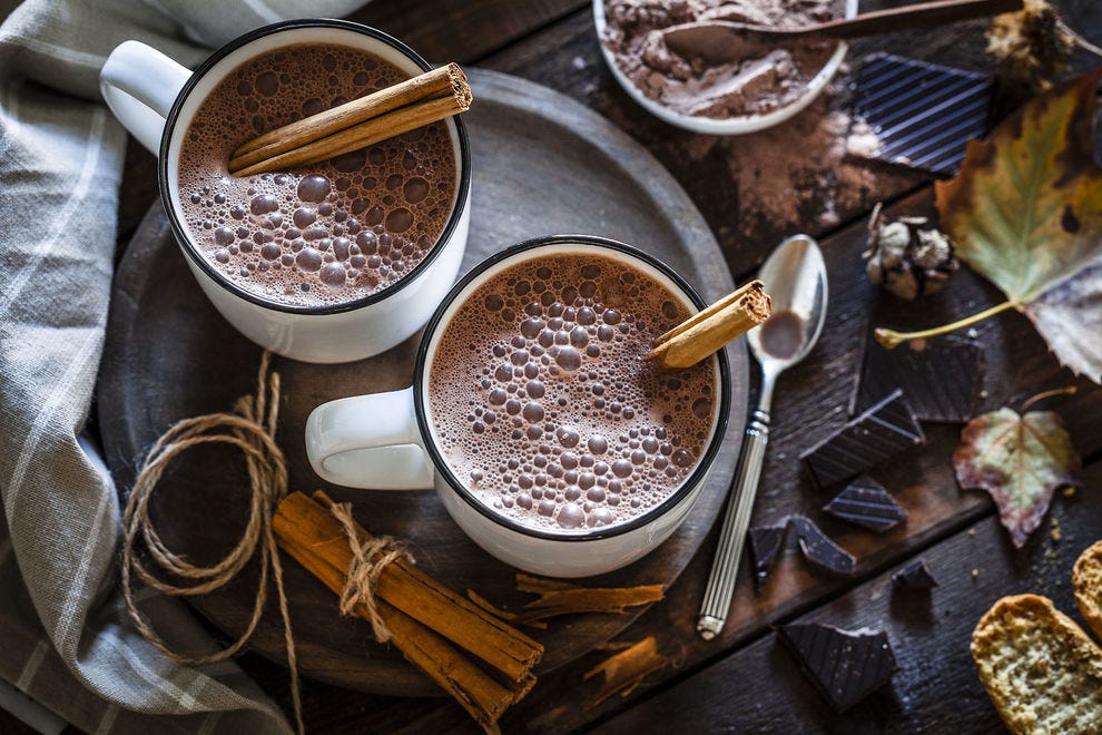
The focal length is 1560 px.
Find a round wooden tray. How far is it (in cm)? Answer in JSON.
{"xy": [223, 364], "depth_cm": 49.1}
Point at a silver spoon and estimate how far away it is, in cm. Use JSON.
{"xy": [774, 355], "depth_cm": 50.8}
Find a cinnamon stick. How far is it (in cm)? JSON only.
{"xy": [411, 590], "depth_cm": 46.8}
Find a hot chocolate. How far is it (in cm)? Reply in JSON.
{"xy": [568, 393], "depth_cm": 44.6}
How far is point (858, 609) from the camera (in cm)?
50.2
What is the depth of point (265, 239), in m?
0.457
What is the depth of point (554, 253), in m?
0.450
